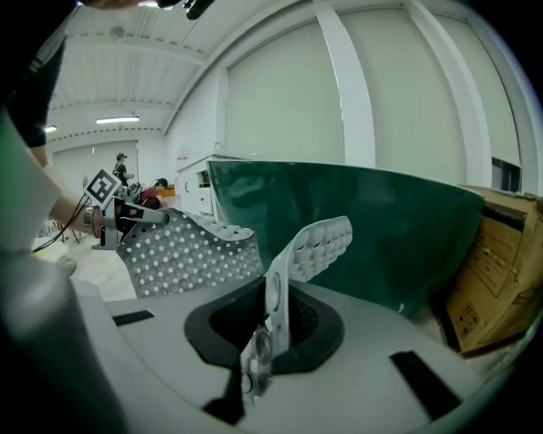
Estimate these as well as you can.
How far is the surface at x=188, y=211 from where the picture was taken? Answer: From the lens, the surface at x=188, y=211 is about 54.7 inches away.
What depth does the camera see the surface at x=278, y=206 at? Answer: From the viewpoint of this photo, the surface at x=278, y=206 is 13.9 inches away.
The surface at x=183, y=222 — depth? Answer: Looking through the camera, the surface at x=183, y=222 is about 11.2 inches away.
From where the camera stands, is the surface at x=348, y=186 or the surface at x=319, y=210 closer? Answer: Of the surface at x=348, y=186 and the surface at x=319, y=210, the one in front from the camera's view is the surface at x=348, y=186.
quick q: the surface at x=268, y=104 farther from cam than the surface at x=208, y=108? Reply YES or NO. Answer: NO
